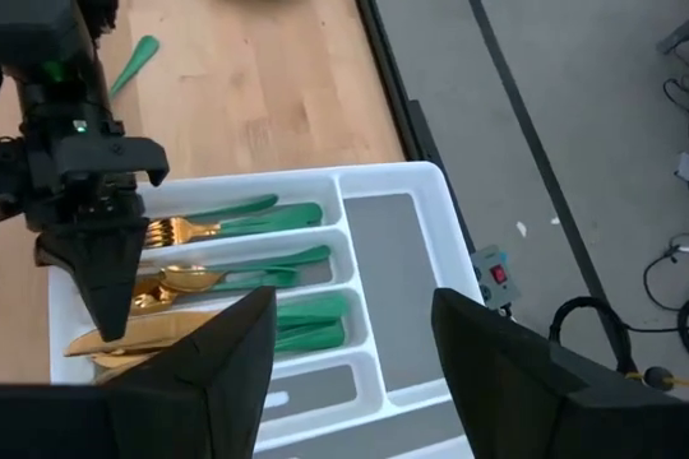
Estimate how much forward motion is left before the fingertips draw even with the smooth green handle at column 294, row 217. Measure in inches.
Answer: 12.5
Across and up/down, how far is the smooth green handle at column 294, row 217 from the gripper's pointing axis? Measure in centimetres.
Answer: left 3.6 / down 8.4
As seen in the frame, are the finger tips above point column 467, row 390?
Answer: yes
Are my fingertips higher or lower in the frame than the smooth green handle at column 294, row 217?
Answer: lower
